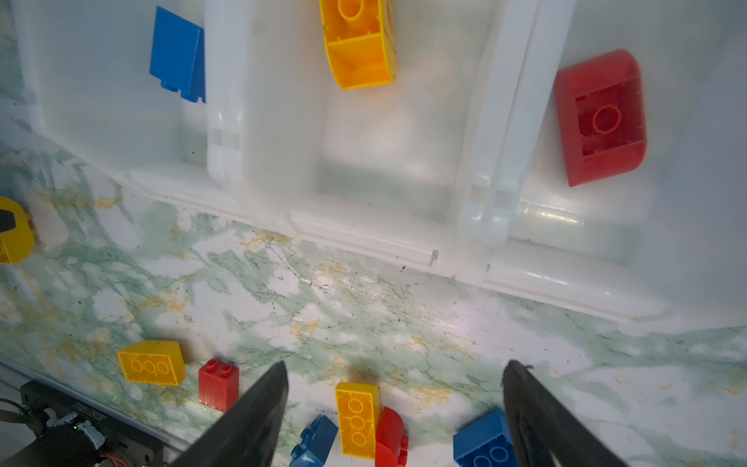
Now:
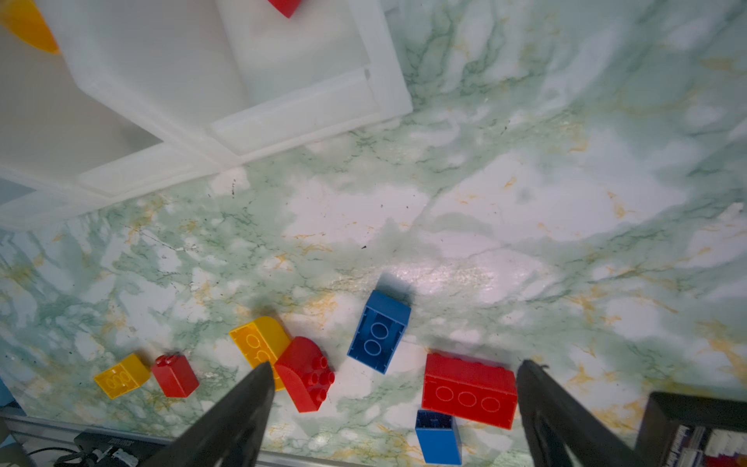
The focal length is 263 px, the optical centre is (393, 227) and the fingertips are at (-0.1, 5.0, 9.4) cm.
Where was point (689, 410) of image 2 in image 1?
out of view
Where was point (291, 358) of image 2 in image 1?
[386, 434]
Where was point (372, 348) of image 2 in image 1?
[481, 463]
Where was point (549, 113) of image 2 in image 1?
[725, 358]
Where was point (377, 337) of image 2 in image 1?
[493, 458]
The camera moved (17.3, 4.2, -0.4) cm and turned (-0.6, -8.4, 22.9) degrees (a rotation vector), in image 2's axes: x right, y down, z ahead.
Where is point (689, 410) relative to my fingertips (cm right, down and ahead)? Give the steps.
In image 1: out of view, so can't triangulate
Estimated depth: about 16.3 cm
Right of the camera: about 18.5 cm
Down from the camera: about 10.8 cm
Offset = (right, down, depth) - fingertips = (18.5, 10.8, 16.3) - (-0.1, 5.0, 9.4) = (18.6, 5.8, 6.9) cm
Would closing now pinch that exact spot? no
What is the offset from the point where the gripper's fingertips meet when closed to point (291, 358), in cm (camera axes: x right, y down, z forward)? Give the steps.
In image 1: (386, 434)
Lens distortion: small
Without the rotation = (386, 434) rotated by (0.6, 8.4, -22.9) degrees = (506, 414)
Disparity in x = 506 - 291 = 215 px
Pixels from centre = 506 - 393 = 113 px
Depth = (focal length * move right - pixels from centre * move ahead) / disparity = (263 * 17.3 - 113 * (-0.4)) / 215 = (4549.9 - (-45.2)) / 215 = 4595.1 / 215 = 21.4 cm
Right of the camera: about -8.4 cm
Down from the camera: about 10.0 cm
Offset = (right, down, depth) - fingertips = (-8.4, 10.0, 21.4) - (-0.1, 5.0, 9.4) = (-8.3, 5.0, 12.0) cm
Would closing now pinch that exact spot? no
